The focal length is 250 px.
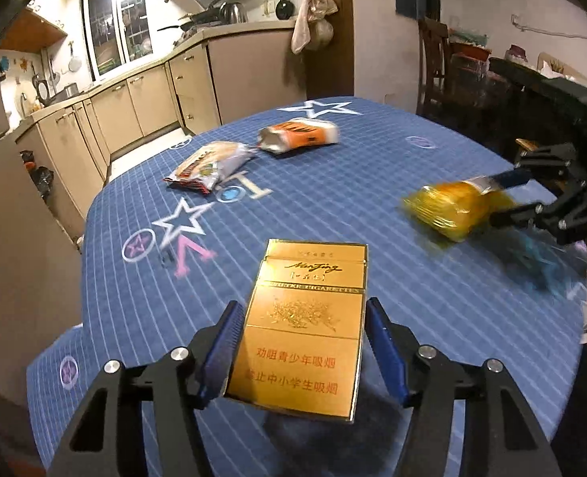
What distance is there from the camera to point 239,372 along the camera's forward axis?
0.289 feet

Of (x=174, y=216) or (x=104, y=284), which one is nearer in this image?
(x=104, y=284)

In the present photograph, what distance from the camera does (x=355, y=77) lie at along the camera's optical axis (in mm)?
949

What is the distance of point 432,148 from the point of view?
11.88 inches

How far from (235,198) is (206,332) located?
0.175 m

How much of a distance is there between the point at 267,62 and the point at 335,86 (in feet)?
1.173

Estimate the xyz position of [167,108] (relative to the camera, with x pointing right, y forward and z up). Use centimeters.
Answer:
(-125.1, 193.0, 128.3)

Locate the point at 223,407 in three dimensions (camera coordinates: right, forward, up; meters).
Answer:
(-0.041, 0.111, -0.095)

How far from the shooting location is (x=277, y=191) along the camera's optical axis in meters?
0.241

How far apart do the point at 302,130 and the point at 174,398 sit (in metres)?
0.306

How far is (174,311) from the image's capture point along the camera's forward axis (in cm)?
15.7

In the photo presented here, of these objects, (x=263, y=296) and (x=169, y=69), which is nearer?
(x=263, y=296)

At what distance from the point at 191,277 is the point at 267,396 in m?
0.122

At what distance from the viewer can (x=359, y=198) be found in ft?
0.733

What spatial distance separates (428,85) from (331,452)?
177.4cm

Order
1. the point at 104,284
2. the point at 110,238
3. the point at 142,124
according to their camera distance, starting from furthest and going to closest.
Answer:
the point at 142,124 > the point at 110,238 > the point at 104,284

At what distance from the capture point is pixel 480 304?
0.135 metres

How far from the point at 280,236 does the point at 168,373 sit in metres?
0.146

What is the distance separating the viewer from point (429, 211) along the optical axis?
0.174m

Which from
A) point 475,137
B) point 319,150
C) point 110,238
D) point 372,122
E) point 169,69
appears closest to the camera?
point 110,238

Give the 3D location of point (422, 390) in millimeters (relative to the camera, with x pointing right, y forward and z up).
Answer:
(37, 53, -44)

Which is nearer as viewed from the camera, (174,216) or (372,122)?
(174,216)

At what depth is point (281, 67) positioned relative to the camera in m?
1.008
